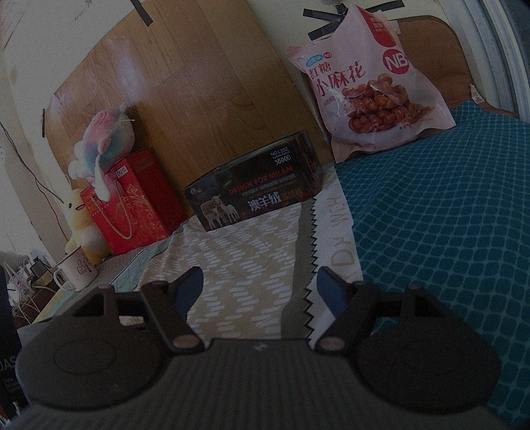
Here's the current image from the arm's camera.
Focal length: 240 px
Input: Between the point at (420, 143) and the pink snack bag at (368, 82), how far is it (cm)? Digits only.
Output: 11.4
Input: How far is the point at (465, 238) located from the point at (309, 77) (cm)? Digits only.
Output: 36.1
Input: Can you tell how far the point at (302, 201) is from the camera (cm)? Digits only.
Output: 33.5
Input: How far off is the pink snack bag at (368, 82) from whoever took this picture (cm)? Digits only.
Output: 29.7
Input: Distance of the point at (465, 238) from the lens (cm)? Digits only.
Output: 12.8
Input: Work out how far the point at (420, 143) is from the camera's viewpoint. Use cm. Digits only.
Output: 27.9
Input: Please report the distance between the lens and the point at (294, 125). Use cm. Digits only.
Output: 47.3
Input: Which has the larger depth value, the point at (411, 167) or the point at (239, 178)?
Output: point at (239, 178)
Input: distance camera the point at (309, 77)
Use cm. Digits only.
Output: 37.8
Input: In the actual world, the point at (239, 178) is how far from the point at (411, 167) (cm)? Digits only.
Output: 23.0
